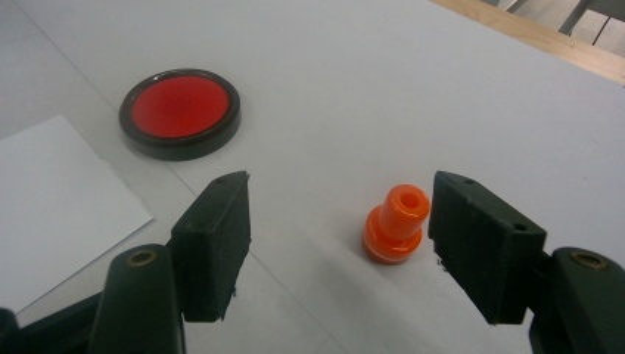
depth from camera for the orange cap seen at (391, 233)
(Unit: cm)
13.9cm

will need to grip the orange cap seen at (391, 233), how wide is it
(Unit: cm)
2.3cm

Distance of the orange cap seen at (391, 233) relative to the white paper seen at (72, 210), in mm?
154mm

